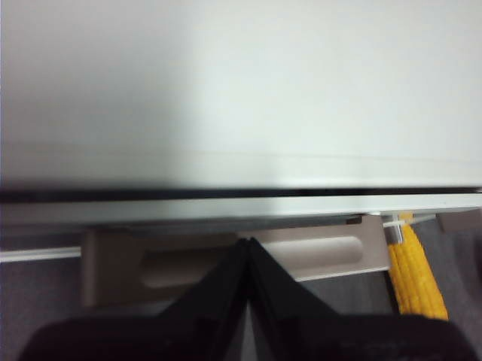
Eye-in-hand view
the corn cob seen at 416,273 relative to the jaws, all three axes please
A rough figure will do. Use a full sentence. In gripper coordinates, the offset from the fingertips to the corn cob seen at 416,273 is 18 centimeters to the right, 15 centimeters down and 21 centimeters forward.
Would you say the beige handle seen at 197,269 is left or right of the gripper? Use a full sentence. Aligning the TCP with the beige handle seen at 197,269 requires a shift to the left.
Tell me the distance from the viewpoint to the beige handle seen at 197,269. A rough figure will do. Use a full sentence. From the look of it, the beige handle seen at 197,269 is 13 centimeters from the camera.
